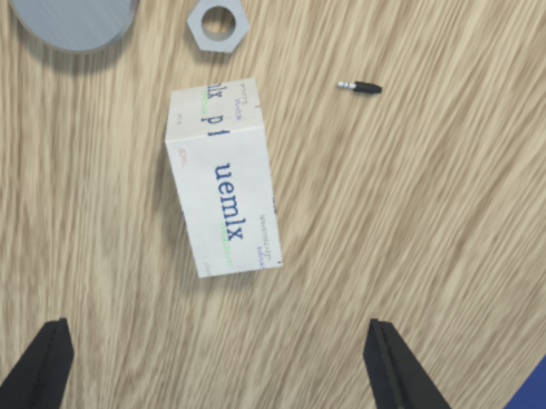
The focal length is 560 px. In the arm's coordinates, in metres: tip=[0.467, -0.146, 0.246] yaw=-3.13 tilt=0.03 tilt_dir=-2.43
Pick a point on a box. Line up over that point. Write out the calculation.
Box: at (224, 177)
Where the gripper would land: (210, 6)
Error right in the image ≈ 0.008 m
Error up in the image ≈ -0.091 m
Image right, in the arm's axes = (cos(yaw), sin(yaw)) = (cos(-3.13), sin(-3.13)) = (-1.000, -0.012)
Image up, in the arm's axes = (-sin(yaw), cos(yaw)) = (0.012, -1.000)
Move = error right × image right + error up × image up = 0.008 × (-1.000, -0.012) + (-0.091) × (0.012, -1.000) = (-0.009, 0.091) m
New position = tip + move = (0.467, -0.146) + (-0.009, 0.091) = (0.458, -0.055) m
Length of the move = √((-0.009)² + 0.091²) = 0.091 m
Lined up before moving (within 0.02 m)? 0.091 ≥ 0.02, so no
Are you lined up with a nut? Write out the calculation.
Nut: at (218, 38)
Where the gripper would land: (210, 6)
Error right in the image ≈ 0.005 m
Error up in the image ≈ -0.019 m
Image right, in the arm's axes = (cos(yaw), sin(yaw)) = (cos(-3.13), sin(-3.13)) = (-1.000, -0.012)
Image up, in the arm's axes = (-sin(yaw), cos(yaw)) = (0.012, -1.000)
Move = error right × image right + error up × image up = 0.005 × (-1.000, -0.012) + (-0.019) × (0.012, -1.000) = (-0.005, 0.019) m
New position = tip + move = (0.467, -0.146) + (-0.005, 0.019) = (0.462, -0.127) m
Length of the move = √((-0.005)² + 0.019²) = 0.01965 m
Lined up (within 0.02 m)? 0.01965 < 0.02, so yes
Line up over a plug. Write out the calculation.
Plug: at (362, 87)
Where the gripper would land: (210, 6)
Error right in the image ≈ 0.116 m
Error up in the image ≈ -0.058 m
Image right, in the arm's axes = (cos(yaw), sin(yaw)) = (cos(-3.13), sin(-3.13)) = (-1.000, -0.012)
Image up, in the arm's axes = (-sin(yaw), cos(yaw)) = (0.012, -1.000)
Move = error right × image right + error up × image up = 0.116 × (-1.000, -0.012) + (-0.058) × (0.012, -1.000) = (-0.117, 0.057) m
New position = tip + move = (0.467, -0.146) + (-0.117, 0.057) = (0.350, -0.089) m
Length of the move = √((-0.117)² + 0.057²) = 0.130 m
Lined up before moving (within 0.02 m)? 0.130 ≥ 0.02, so no
